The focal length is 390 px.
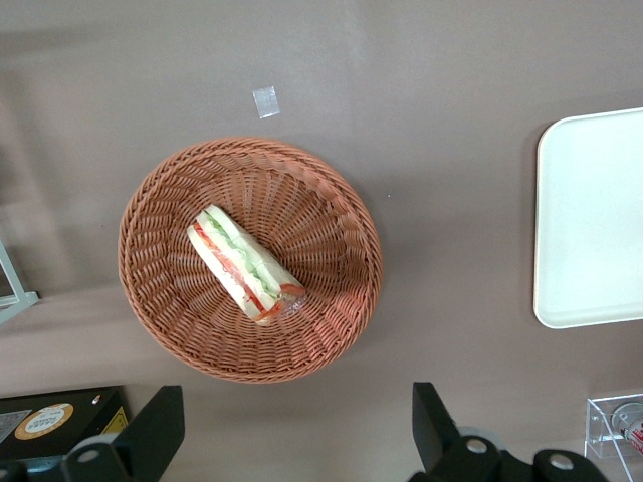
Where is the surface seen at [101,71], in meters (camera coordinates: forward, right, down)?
(0.431, -0.248, -0.195)

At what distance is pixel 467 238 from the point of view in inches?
18.93

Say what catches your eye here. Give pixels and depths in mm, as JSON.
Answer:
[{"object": "tray", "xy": [593, 221], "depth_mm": 468}]

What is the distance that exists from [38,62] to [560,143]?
592mm

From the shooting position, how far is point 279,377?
47.8 centimetres

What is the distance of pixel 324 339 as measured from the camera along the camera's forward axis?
1.573 ft

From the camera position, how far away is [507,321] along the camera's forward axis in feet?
1.69

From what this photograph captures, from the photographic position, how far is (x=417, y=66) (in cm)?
42.6

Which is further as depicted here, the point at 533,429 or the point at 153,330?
the point at 533,429

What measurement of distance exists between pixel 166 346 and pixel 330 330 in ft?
0.65

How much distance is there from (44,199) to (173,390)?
45.6cm

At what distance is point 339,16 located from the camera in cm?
41.2

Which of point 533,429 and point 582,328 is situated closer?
point 582,328

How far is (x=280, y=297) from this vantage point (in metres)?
0.38

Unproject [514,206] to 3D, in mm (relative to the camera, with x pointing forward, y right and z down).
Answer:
(469, 230, -49)

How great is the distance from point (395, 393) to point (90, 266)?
1.457 ft

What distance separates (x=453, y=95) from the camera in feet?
1.42

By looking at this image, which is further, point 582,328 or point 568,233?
point 582,328
